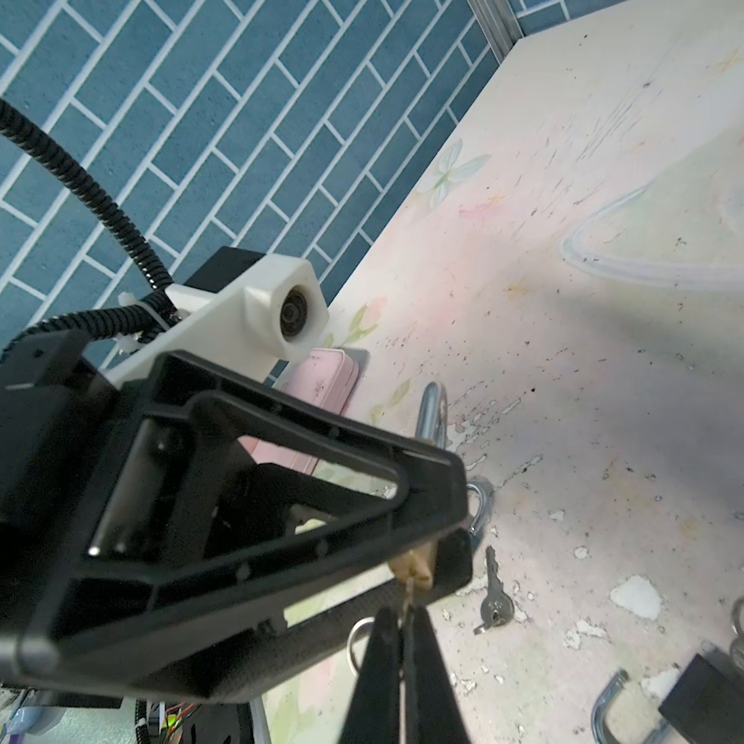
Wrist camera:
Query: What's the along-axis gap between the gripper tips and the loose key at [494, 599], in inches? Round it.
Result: 4
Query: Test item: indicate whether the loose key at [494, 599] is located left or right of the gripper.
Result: right
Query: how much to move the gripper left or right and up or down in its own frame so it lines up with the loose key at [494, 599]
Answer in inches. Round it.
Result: 2 right, then 5 down
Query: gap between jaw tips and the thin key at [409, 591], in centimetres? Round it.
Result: 2
